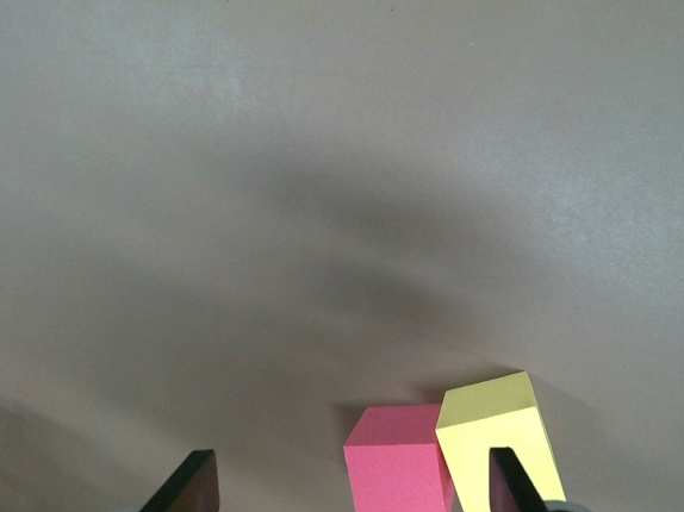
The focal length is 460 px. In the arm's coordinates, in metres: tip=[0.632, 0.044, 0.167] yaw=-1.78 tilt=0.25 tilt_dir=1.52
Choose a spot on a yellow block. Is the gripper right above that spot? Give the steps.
Yellow block: at (491, 413)
Going straight down, the gripper lands at: (426, 334)
Error right in the picture: about 0.047 m
Error up in the picture: about -0.033 m
Picture right, in the arm's axes = (cos(yaw), sin(yaw)) = (cos(-1.78), sin(-1.78)) = (-0.208, -0.978)
Picture up, in the arm's axes = (-sin(yaw), cos(yaw)) = (0.978, -0.208)
Move = error right * picture right + error up * picture up = 0.047 * (-0.208, -0.978) + (-0.033) * (0.978, -0.208) = (-0.042, -0.039) m
Target = tip + move = (0.632, 0.044) + (-0.042, -0.039) = (0.590, 0.005) m
Length of the move = sqrt((-0.042)^2 + (-0.039)^2) = 0.057 m
Lined up (within 0.02 m)? 0.057 >= 0.02, so no
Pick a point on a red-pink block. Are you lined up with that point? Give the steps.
Red-pink block: at (400, 482)
Going straight down, the gripper lands at: (426, 334)
Error right in the picture: about -0.008 m
Error up in the picture: about -0.082 m
Picture right, in the arm's axes = (cos(yaw), sin(yaw)) = (cos(-1.78), sin(-1.78)) = (-0.208, -0.978)
Picture up, in the arm's axes = (-sin(yaw), cos(yaw)) = (0.978, -0.208)
Move = error right * picture right + error up * picture up = -0.008 * (-0.208, -0.978) + (-0.082) * (0.978, -0.208) = (-0.079, 0.025) m
Target = tip + move = (0.632, 0.044) + (-0.079, 0.025) = (0.553, 0.069) m
Length of the move = sqrt((-0.079)^2 + 0.025^2) = 0.083 m
Lined up (within 0.02 m)? 0.083 >= 0.02, so no
